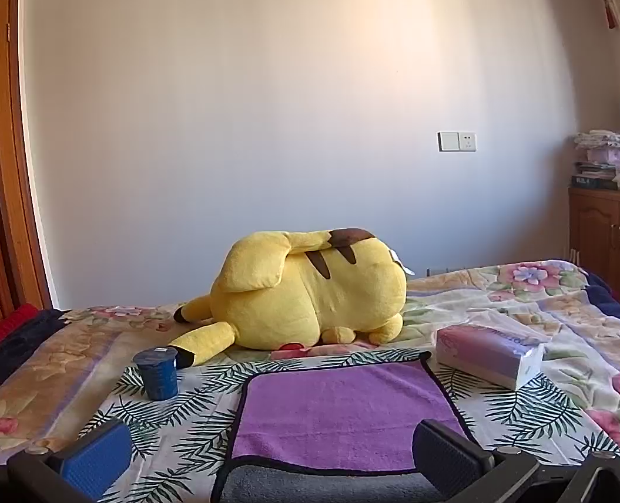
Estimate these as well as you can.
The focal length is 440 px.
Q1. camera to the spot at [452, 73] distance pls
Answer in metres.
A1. 1.705

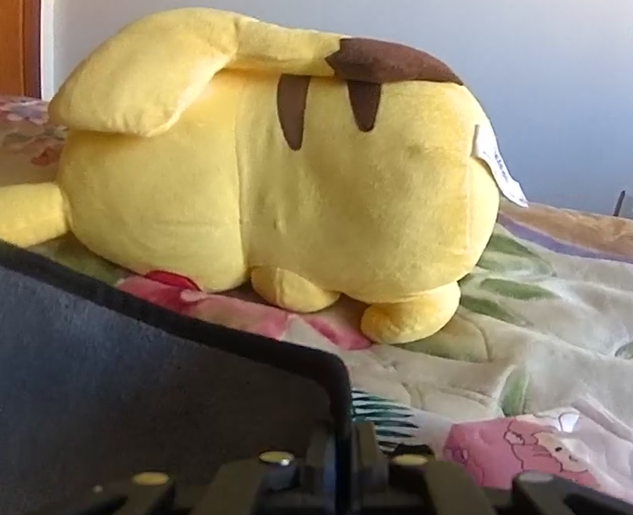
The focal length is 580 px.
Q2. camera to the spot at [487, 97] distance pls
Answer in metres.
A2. 1.297

